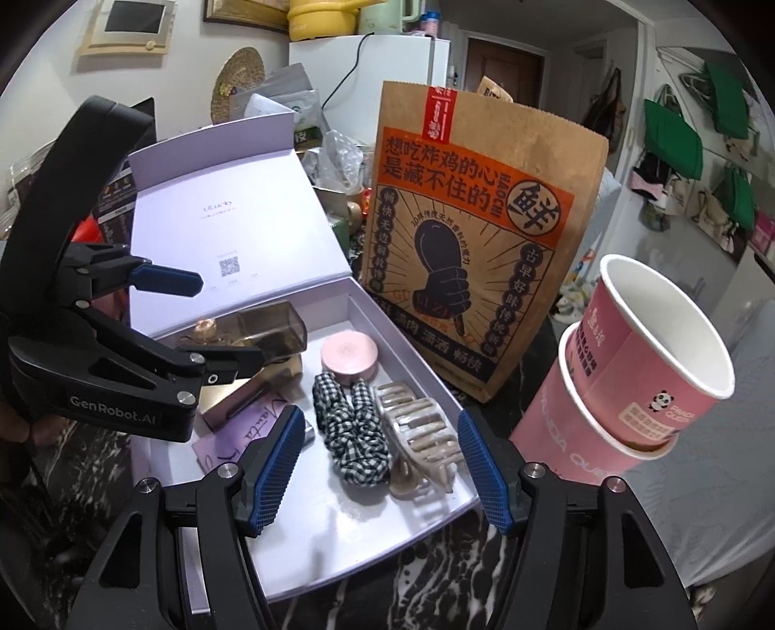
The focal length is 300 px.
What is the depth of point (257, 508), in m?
0.07
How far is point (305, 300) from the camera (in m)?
0.27
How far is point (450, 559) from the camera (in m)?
0.16
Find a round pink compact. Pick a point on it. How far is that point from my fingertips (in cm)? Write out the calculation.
Where the fingertips would meet: at (384, 413), depth ≈ 12.9 cm
Round pink compact: at (348, 353), depth ≈ 26.0 cm
Forward = object depth − fingertip depth = 26.0 − 12.9 = 13.1 cm
Right of the fingertips ≈ -3.0 cm
Down from the fingertips ≈ -1.7 cm
Distance = √(forward² + right² + down²) = √(13.1² + (-3.0)² + (-1.7)²) = 13.5 cm
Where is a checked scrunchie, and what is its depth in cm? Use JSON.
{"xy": [351, 429], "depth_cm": 18.0}
